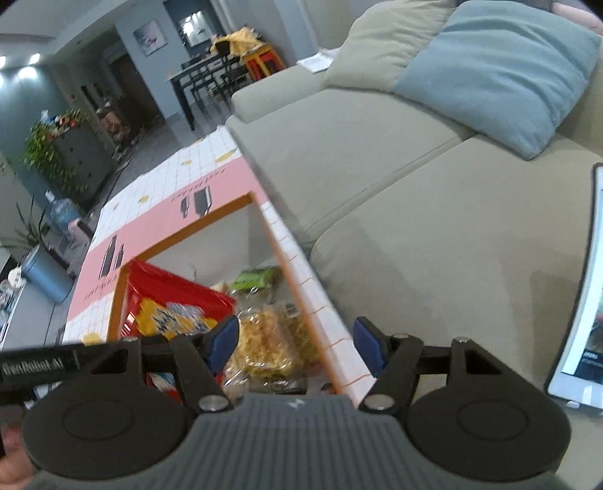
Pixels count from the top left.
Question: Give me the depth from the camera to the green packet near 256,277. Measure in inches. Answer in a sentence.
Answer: The green packet near 256,277 appears at a camera distance of 13.2 inches.

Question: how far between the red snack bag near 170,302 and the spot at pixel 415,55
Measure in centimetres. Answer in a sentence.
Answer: From the red snack bag near 170,302 to the spot at pixel 415,55 it is 80.9 centimetres.

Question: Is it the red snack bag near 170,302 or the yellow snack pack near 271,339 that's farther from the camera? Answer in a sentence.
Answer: From the camera's viewpoint, the farther of the red snack bag near 170,302 and the yellow snack pack near 271,339 is the yellow snack pack.

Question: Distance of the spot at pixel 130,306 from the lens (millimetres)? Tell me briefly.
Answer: The depth of the spot at pixel 130,306 is 163 millimetres.

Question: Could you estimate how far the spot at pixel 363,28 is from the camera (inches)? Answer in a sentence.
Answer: The range from the camera to the spot at pixel 363,28 is 28.4 inches.

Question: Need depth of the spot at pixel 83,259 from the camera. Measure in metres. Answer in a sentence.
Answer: The spot at pixel 83,259 appears at a camera distance of 1.690 metres.

